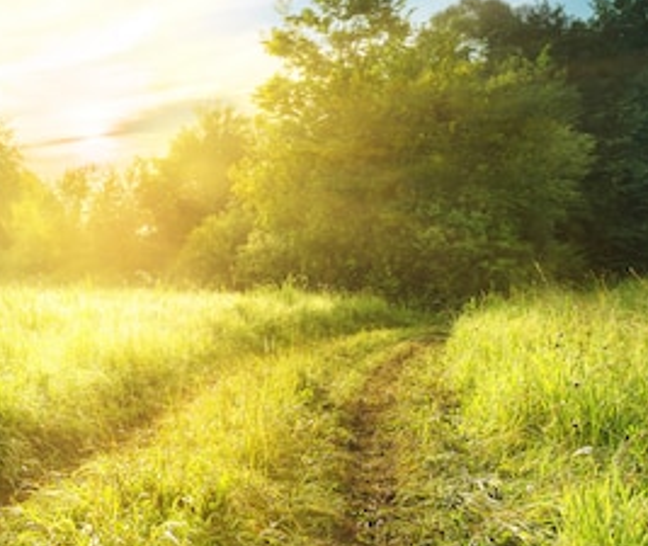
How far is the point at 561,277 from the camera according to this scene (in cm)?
2617

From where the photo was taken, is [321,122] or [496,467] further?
[321,122]

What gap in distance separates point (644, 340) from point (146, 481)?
16.0 feet

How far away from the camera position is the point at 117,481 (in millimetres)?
4313

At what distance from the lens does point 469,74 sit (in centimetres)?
2184

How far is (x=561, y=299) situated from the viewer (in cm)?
1188

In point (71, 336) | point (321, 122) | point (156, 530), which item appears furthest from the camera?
point (321, 122)

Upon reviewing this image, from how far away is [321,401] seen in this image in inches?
289

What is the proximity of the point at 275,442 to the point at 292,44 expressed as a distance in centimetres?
1812

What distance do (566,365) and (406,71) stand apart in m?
15.9

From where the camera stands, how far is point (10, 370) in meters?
6.22

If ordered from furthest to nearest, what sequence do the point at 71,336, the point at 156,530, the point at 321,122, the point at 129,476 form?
the point at 321,122 → the point at 71,336 → the point at 129,476 → the point at 156,530

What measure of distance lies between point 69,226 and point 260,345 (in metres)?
26.4

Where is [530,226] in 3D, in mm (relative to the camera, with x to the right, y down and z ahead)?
(6194, -1703, 23159)

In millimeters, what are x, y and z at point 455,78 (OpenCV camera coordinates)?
(3850, -6168, 21227)

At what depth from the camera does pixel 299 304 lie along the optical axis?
14.4 metres

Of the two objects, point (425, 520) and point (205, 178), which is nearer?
point (425, 520)

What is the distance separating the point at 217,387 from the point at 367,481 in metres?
2.29

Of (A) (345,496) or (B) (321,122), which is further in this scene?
(B) (321,122)

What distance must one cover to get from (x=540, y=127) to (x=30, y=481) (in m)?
20.7

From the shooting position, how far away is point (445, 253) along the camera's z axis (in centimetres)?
1988

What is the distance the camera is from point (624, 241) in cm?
3247

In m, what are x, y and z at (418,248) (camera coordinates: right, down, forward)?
(2.40, -0.83, 19.77)
